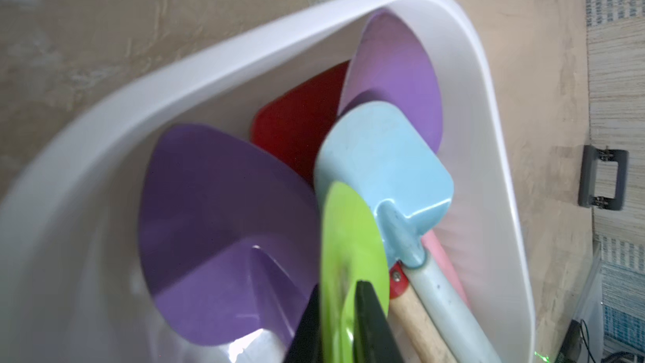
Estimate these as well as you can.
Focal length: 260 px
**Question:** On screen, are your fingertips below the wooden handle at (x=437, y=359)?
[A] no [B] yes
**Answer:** A

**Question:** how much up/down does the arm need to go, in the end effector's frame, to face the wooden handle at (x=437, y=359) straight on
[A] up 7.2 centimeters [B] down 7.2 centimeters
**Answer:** B

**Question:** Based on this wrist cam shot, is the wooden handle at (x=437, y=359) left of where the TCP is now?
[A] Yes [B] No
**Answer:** B

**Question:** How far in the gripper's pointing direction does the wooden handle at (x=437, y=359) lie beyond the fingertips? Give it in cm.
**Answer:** 1.5 centimeters.

